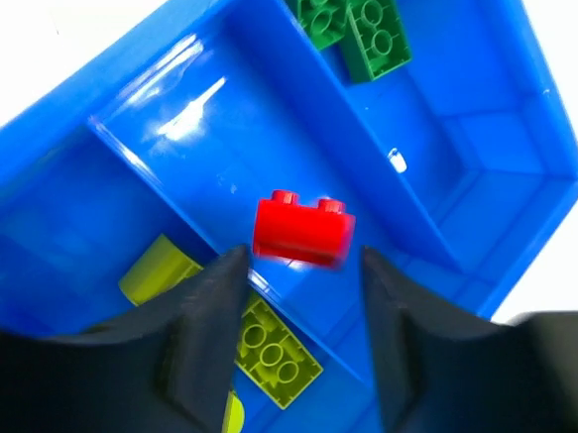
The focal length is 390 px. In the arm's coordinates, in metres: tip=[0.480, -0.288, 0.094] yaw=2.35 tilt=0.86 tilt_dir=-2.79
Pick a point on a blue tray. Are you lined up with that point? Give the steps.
Blue tray: at (214, 108)
Spot straight below the gripper: (303, 253)
Error right in the image ≈ -0.018 m
Error up in the image ≈ 0.061 m
Image right, in the arm's axes = (cos(yaw), sin(yaw)) = (cos(2.35), sin(2.35)) = (-0.703, 0.711)
Image up, in the arm's axes = (-sin(yaw), cos(yaw)) = (-0.711, -0.703)
Move = error right · image right + error up · image up = -0.018 · (-0.703, 0.711) + 0.061 · (-0.711, -0.703) = (-0.031, -0.056) m
New position = tip + move = (0.480, -0.288) + (-0.031, -0.056) = (0.449, -0.344) m
Length of the move = √((-0.031)² + (-0.056)²) = 0.064 m
Lined up (within 0.02 m)? 0.064 ≥ 0.02, so no
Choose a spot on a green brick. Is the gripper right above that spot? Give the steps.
Green brick: at (274, 359)
Spot straight below the gripper: (303, 253)
Error right in the image ≈ 0.007 m (measured parallel to the ground, though from here the point appears left of the landing spot)
Error up in the image ≈ -0.071 m
Image right, in the arm's axes = (cos(yaw), sin(yaw)) = (cos(2.35), sin(2.35)) = (-0.703, 0.711)
Image up, in the arm's axes = (-sin(yaw), cos(yaw)) = (-0.711, -0.703)
Move = error right · image right + error up · image up = 0.007 · (-0.703, 0.711) + (-0.071) · (-0.711, -0.703) = (0.046, 0.055) m
New position = tip + move = (0.480, -0.288) + (0.046, 0.055) = (0.526, -0.233) m
Length of the move = √(0.046² + 0.055²) = 0.072 m
Lined up (within 0.02 m)? 0.072 ≥ 0.02, so no
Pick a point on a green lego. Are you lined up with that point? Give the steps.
Green lego: at (375, 47)
Spot straight below the gripper: (303, 253)
Error right in the image ≈ 0.064 m
Error up in the image ≈ 0.097 m
Image right, in the arm's axes = (cos(yaw), sin(yaw)) = (cos(2.35), sin(2.35)) = (-0.703, 0.711)
Image up, in the arm's axes = (-sin(yaw), cos(yaw)) = (-0.711, -0.703)
Move = error right · image right + error up · image up = 0.064 · (-0.703, 0.711) + 0.097 · (-0.711, -0.703) = (-0.114, -0.023) m
New position = tip + move = (0.480, -0.288) + (-0.114, -0.023) = (0.366, -0.311) m
Length of the move = √((-0.114)² + (-0.023)²) = 0.116 m
Lined up (within 0.02 m)? 0.116 ≥ 0.02, so no
